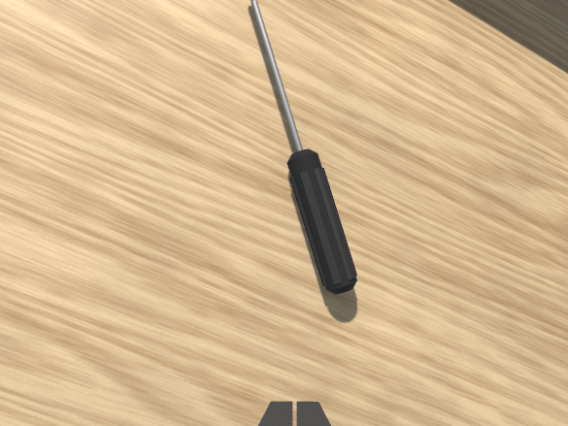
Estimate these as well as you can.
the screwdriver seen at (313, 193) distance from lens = 0.242 metres
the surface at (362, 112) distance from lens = 0.274 metres
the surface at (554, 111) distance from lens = 0.315 metres
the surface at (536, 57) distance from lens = 0.317 metres
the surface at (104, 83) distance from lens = 0.235 metres
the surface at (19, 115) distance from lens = 0.222 metres
